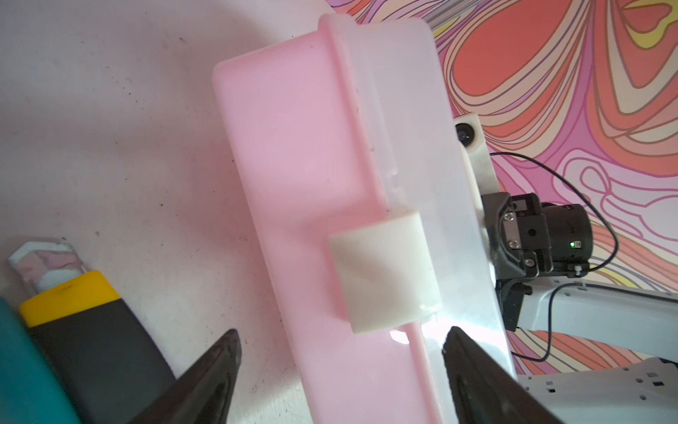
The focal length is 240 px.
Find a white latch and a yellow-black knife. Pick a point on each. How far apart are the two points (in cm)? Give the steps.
White latch: pixel (385, 274), depth: about 11.5 cm
Yellow-black knife: pixel (84, 319), depth: about 11.6 cm
Difference across the image: about 15.0 cm
Depth difference = 11.6 - 11.5 = 0.1 cm
Distance = sqrt(difference across the image^2 + depth difference^2) = sqrt(15.0^2 + 0.1^2) = 15.0 cm
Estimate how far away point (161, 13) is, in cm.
19.1
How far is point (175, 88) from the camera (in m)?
0.19
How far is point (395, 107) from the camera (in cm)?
12.5
